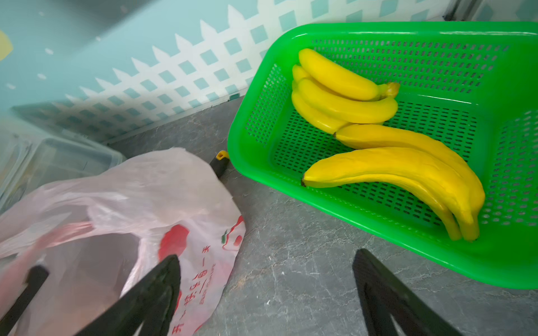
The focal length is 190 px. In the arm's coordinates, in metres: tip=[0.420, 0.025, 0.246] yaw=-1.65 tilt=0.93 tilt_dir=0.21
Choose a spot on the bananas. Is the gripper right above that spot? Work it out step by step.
Bananas: pixel (378, 166)
Spot straight below the gripper: (318, 259)
Offset right in the picture ≈ 0.091 m
Offset up in the picture ≈ 0.100 m
Picture right, in the arm's axes = (cos(yaw), sin(yaw)) = (cos(-1.65), sin(-1.65)) = (-0.079, -0.997)
Picture up, in the arm's axes = (-sin(yaw), cos(yaw)) = (0.997, -0.079)
Move = offset right * picture right + offset up * picture up = 0.091 * (-0.079, -0.997) + 0.100 * (0.997, -0.079) = (0.093, -0.099) m
New position = tip + move = (0.420, 0.025) + (0.093, -0.099) = (0.513, -0.074) m
Distance to move = sqrt(0.093^2 + (-0.099)^2) = 0.136 m
Lined up (within 0.02 m)? 0.136 >= 0.02, so no
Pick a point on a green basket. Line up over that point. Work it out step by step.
Green basket: pixel (407, 31)
Spot straight below the gripper: (318, 259)
Offset right in the picture ≈ 0.160 m
Offset up in the picture ≈ 0.271 m
Picture right, in the arm's axes = (cos(yaw), sin(yaw)) = (cos(-1.65), sin(-1.65)) = (-0.079, -0.997)
Picture up, in the arm's axes = (-sin(yaw), cos(yaw)) = (0.997, -0.079)
Move = offset right * picture right + offset up * picture up = 0.160 * (-0.079, -0.997) + 0.271 * (0.997, -0.079) = (0.258, -0.181) m
New position = tip + move = (0.420, 0.025) + (0.258, -0.181) = (0.678, -0.156) m
Distance to move = sqrt(0.258^2 + (-0.181)^2) = 0.315 m
Lined up before the move (within 0.02 m)? 0.315 >= 0.02, so no
